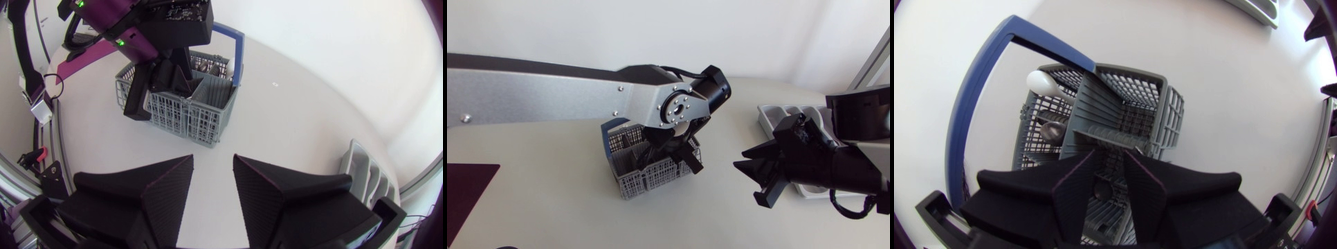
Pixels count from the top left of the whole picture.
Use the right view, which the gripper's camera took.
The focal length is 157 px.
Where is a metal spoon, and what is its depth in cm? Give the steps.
Position in the image: (1054, 130)
Edges: (1049, 144), (1055, 121)
Apparent size = √((1055 − 1049)² + (144 − 121)²) = 24 px
Physical size ≈ 2.4 cm
Distance from the camera = focal length × physical size ÷ apparent size = 157 × 2.4 ÷ 24 = 15.7 cm
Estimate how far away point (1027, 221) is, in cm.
3.0
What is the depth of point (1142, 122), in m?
0.208
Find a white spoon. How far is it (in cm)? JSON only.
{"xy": [1046, 84], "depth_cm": 16.5}
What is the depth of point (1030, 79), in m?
0.161
